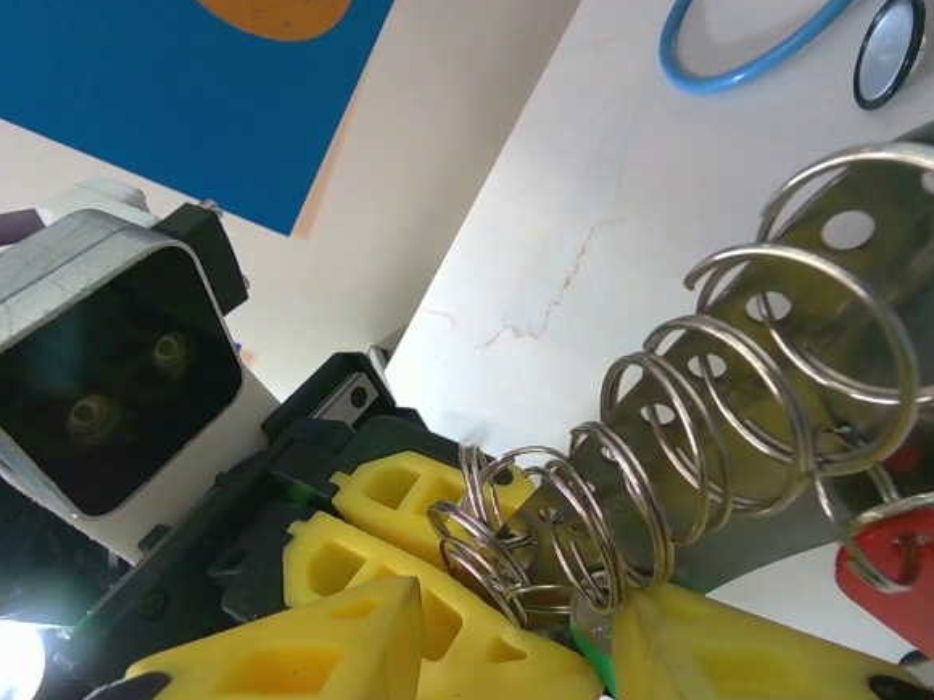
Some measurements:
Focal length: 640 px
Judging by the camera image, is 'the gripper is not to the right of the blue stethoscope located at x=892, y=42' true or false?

true

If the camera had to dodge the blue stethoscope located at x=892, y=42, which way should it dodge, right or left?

left

